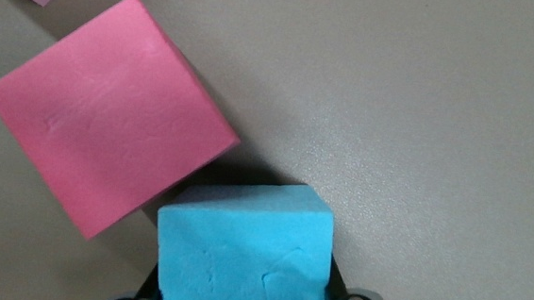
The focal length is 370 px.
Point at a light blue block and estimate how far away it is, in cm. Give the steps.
Pixel: (245, 249)
Endpoints: (158, 272), (328, 272)
Apparent size = 328 − 158 = 170 px
Actual size ≈ 5.6 cm
Depth = focal length × actual size ÷ apparent size = 370 × 5.6 ÷ 170 = 12.2 cm
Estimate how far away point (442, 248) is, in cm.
18.4
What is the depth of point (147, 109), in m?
0.117
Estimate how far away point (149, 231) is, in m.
0.177
